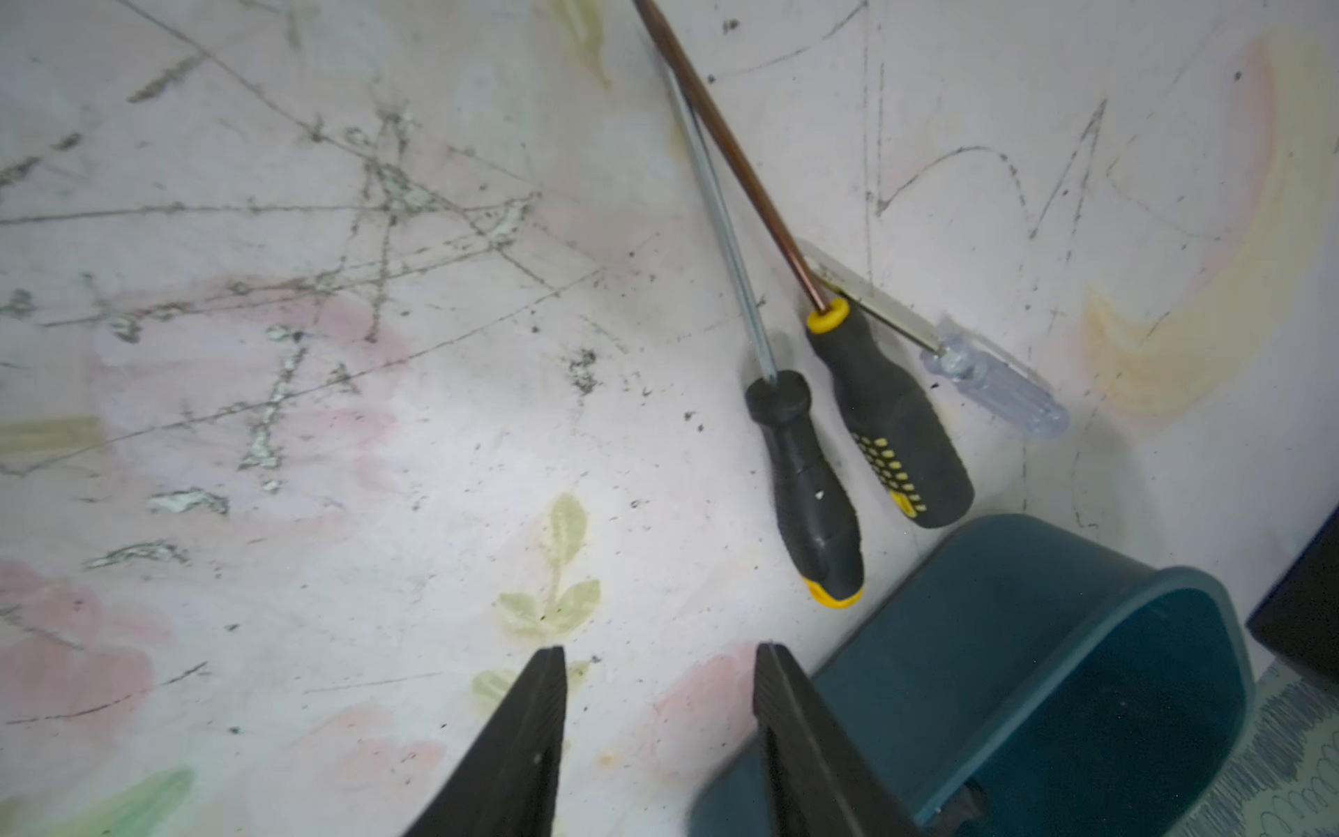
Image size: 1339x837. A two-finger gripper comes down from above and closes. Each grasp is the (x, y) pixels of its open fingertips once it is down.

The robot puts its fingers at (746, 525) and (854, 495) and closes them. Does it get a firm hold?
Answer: Yes

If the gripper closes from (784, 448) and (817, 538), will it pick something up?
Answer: No

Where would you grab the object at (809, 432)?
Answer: [[750, 510], [849, 481]]

